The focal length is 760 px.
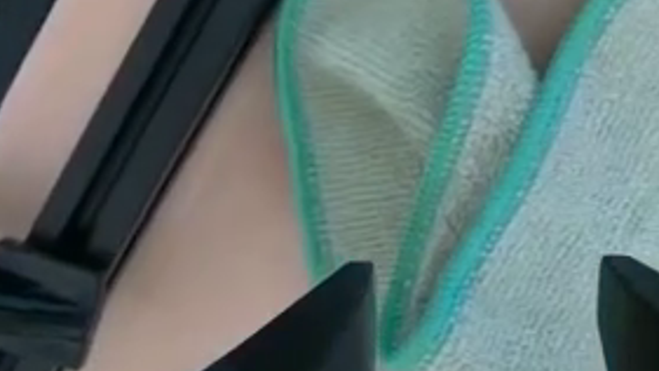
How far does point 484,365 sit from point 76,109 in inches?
4.28

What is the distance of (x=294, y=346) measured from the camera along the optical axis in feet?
0.255

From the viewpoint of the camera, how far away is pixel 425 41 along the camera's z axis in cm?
15.7

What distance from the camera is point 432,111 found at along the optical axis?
0.519 feet

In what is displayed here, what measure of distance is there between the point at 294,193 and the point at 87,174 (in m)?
0.046

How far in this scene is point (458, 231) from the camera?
0.506ft

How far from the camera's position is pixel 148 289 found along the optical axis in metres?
0.201

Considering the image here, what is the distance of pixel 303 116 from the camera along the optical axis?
0.583 feet

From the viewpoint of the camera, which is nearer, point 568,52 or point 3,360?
point 568,52

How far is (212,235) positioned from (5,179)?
5.0 cm

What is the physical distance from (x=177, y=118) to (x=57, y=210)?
3.5 centimetres

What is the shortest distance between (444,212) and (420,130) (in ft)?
0.062

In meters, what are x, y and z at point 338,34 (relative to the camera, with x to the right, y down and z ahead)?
(0.002, -0.033, 0.166)

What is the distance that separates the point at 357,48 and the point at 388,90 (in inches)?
0.45

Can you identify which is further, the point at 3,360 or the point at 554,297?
the point at 3,360

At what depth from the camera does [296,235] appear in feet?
0.630

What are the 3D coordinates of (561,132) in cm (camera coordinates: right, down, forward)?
(4.7, -1.1, 15.0)

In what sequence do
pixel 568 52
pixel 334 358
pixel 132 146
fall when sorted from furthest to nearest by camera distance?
pixel 132 146, pixel 568 52, pixel 334 358

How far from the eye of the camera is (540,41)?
17.4cm

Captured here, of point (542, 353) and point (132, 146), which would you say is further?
point (132, 146)

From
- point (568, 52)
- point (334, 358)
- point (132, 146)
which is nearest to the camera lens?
point (334, 358)

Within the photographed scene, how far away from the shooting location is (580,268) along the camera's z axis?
0.151 meters

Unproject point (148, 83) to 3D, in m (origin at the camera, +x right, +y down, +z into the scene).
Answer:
(-0.039, -0.022, 0.170)
